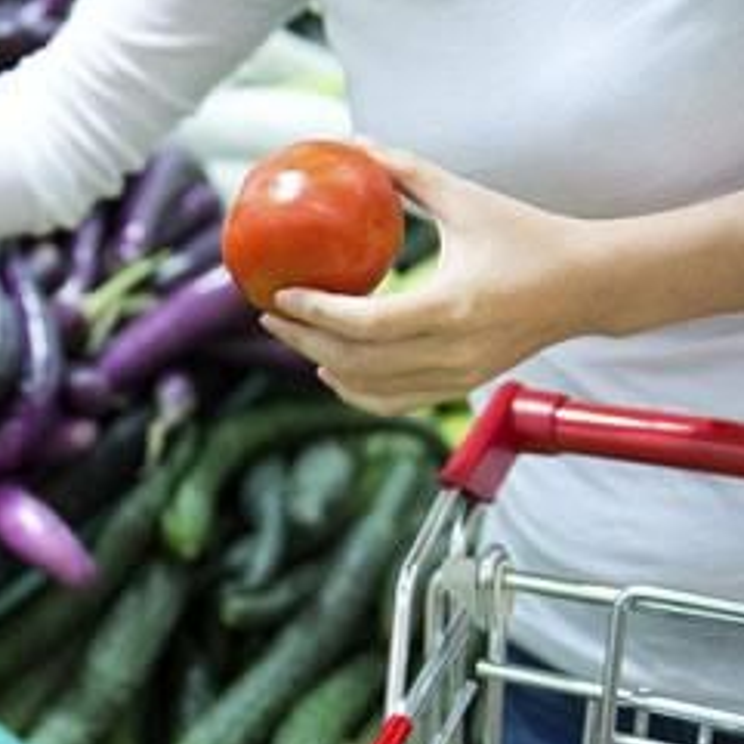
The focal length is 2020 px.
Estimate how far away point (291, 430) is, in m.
2.44
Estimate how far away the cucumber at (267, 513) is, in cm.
238.9
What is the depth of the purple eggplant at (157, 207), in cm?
253.3
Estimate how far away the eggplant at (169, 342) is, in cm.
239.3
